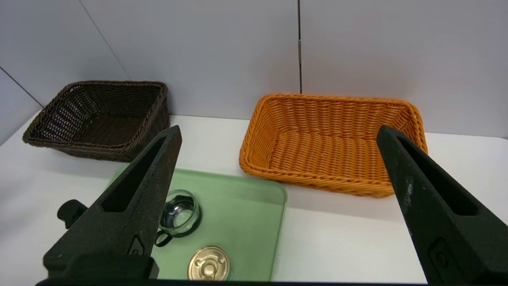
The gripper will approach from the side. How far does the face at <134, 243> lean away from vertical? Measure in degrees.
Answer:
9
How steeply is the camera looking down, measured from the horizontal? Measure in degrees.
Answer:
49
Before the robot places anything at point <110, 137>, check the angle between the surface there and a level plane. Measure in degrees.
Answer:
3
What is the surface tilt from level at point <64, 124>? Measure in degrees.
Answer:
80
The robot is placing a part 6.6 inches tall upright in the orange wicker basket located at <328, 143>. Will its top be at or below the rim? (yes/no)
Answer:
No.
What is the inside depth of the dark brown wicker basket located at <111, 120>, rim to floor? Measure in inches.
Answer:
3.9
